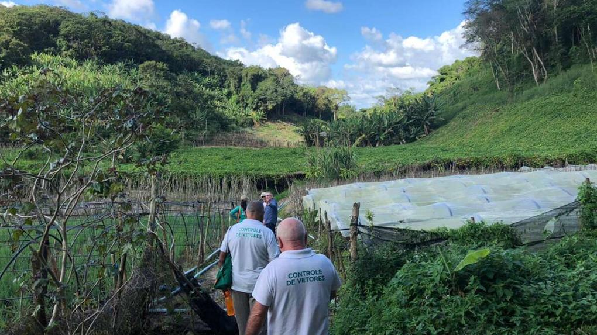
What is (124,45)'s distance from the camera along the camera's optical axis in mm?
44438

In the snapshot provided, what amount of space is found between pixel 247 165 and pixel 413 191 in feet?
37.5

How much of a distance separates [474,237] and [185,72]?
47.3 m

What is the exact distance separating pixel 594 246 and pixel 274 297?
3498mm

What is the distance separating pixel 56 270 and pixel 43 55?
40.7 m

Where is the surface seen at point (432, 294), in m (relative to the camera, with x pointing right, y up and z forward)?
(1.04, -0.98, 3.33)

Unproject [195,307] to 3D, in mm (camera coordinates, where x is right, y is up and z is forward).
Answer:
(-937, -1269, 3912)

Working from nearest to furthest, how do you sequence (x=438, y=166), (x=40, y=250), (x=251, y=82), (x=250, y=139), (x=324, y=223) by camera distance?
(x=40, y=250)
(x=324, y=223)
(x=438, y=166)
(x=250, y=139)
(x=251, y=82)

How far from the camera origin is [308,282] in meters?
2.18

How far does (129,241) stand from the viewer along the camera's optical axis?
329cm

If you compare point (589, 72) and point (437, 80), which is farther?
point (437, 80)

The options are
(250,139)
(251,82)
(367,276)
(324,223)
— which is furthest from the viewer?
(251,82)

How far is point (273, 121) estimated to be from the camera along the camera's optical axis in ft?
155

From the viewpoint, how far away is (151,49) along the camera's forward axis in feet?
155

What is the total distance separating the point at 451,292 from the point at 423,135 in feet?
107

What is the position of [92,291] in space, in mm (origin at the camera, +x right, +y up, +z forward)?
(-1794, -1079, 3750)

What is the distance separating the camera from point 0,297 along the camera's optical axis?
13.7 ft

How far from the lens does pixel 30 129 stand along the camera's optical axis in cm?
274

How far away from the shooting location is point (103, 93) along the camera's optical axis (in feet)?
10.4

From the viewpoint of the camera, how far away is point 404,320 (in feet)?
10.6

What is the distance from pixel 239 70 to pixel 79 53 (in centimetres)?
1725

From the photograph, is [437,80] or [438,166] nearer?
[438,166]

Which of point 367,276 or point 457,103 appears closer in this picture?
point 367,276
